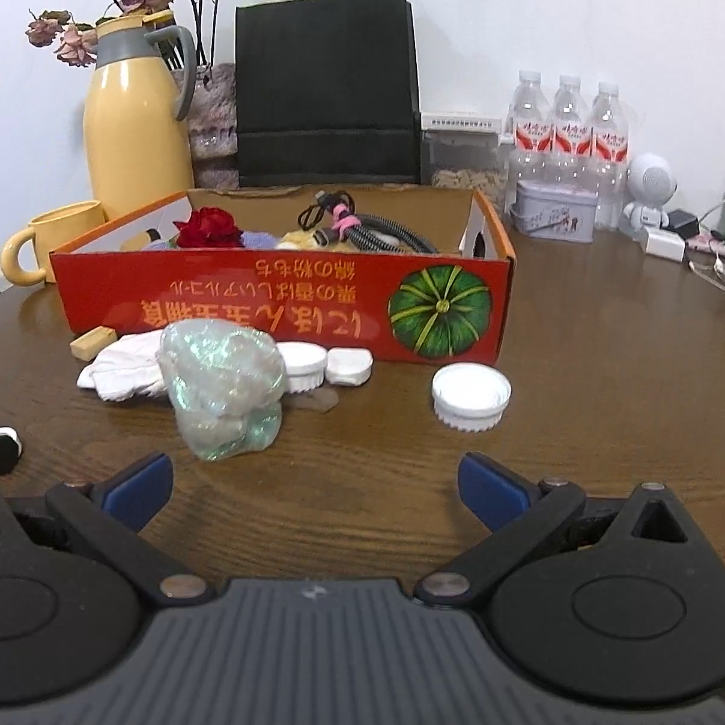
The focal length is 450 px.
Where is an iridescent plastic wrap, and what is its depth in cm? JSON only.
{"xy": [223, 370], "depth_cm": 19.1}
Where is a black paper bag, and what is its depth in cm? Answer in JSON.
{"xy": [326, 75], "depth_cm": 52.3}
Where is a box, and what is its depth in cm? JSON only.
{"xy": [400, 306], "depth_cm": 25.4}
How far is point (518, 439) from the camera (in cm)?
20.8
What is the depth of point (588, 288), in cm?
37.3
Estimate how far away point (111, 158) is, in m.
0.478
